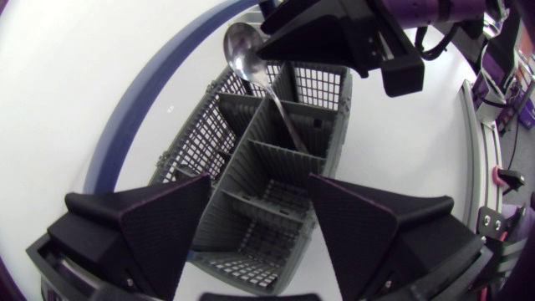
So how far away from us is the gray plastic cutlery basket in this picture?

220 millimetres

